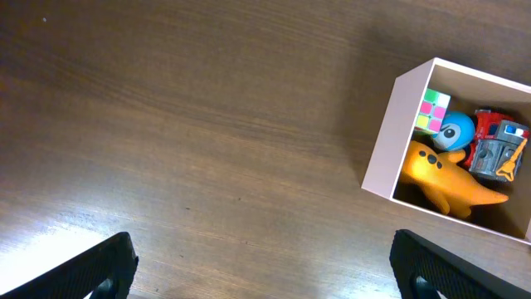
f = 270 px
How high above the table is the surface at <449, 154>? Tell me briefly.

Relative to the table, the height of the surface at <449, 154> is 4.6 cm.

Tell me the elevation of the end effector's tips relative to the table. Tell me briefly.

The fingertips are 34.0 cm off the table.

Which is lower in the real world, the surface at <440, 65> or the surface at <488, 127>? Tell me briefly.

Of the surface at <440, 65> and the surface at <488, 127>, the surface at <488, 127> is lower.

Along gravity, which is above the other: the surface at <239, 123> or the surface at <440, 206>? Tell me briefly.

Of the surface at <239, 123> and the surface at <440, 206>, the surface at <440, 206> is higher.

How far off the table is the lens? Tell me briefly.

The lens's height over the table is 43.5 cm.

